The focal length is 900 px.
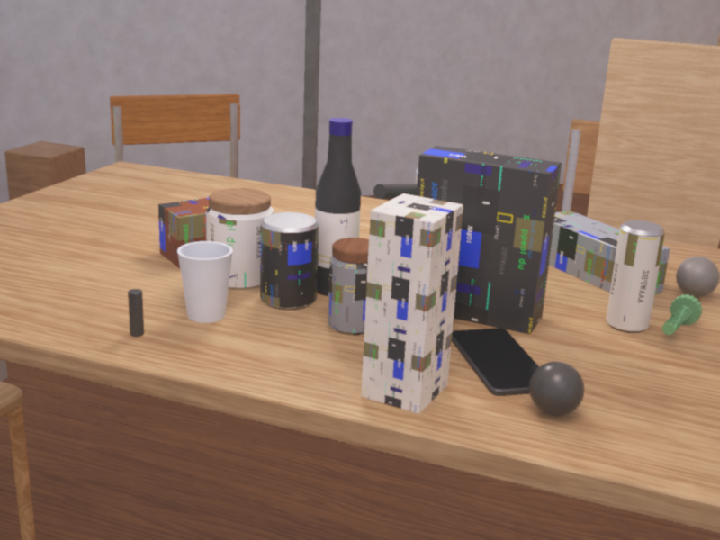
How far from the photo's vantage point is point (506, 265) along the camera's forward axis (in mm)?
1089

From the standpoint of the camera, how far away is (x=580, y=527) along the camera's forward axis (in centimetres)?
224.7

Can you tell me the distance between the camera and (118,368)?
984 mm

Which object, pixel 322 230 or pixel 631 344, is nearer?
pixel 631 344

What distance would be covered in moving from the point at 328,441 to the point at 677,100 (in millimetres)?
1311

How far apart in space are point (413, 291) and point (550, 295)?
41.6 cm

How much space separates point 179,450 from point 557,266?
1504mm

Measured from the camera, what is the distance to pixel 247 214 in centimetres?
116.5

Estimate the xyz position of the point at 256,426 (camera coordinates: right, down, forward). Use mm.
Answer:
(-304, 460, 2638)

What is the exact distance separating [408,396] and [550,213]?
31.5cm

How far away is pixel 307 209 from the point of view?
1.560m

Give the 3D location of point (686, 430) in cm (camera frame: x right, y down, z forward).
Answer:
(32.9, 16.2, 90.3)

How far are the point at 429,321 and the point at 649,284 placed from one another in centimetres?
36.0

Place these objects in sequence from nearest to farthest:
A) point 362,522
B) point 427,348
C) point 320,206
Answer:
point 427,348
point 320,206
point 362,522

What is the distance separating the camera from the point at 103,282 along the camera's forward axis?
1206 mm

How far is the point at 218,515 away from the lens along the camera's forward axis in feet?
7.323

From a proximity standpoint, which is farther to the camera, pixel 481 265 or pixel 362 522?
pixel 362 522

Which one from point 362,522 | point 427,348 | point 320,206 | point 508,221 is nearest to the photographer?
point 427,348

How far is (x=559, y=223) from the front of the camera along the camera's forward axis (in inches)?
51.88

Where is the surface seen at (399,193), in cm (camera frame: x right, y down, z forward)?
(5.6, -11.0, 128.2)

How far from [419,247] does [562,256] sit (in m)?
0.522

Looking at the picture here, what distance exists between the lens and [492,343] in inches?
41.64
